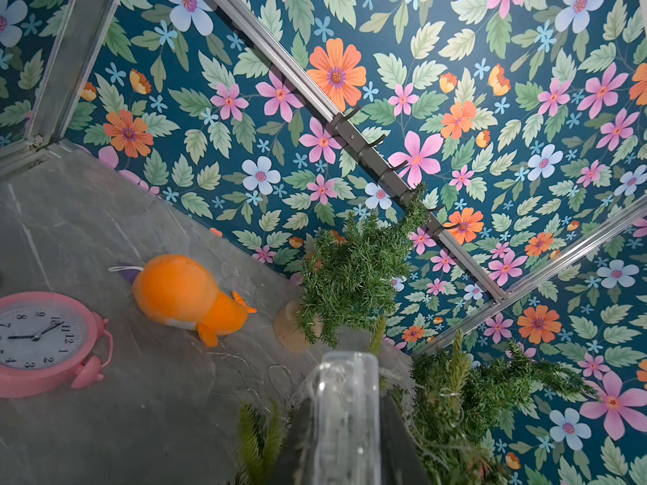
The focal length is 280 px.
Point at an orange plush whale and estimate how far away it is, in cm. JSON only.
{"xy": [180, 298], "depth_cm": 42.9}
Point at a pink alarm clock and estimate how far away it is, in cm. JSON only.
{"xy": [33, 335], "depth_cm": 32.1}
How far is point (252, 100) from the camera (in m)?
0.568
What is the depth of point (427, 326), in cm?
104.7
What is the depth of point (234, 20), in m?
0.486
